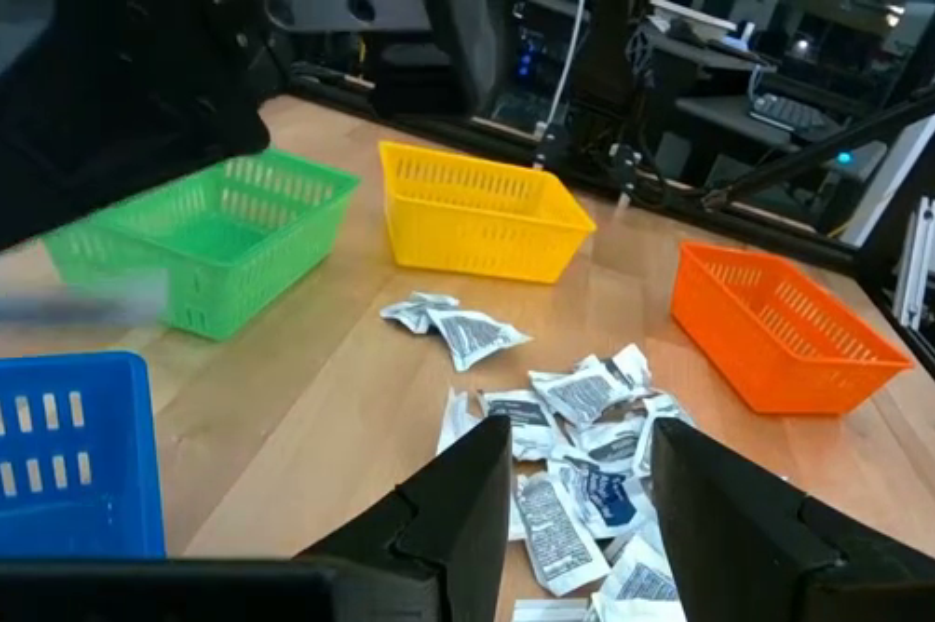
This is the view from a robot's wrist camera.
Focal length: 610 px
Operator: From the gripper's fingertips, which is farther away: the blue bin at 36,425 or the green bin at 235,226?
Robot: green bin
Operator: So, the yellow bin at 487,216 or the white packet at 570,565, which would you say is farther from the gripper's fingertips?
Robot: yellow bin
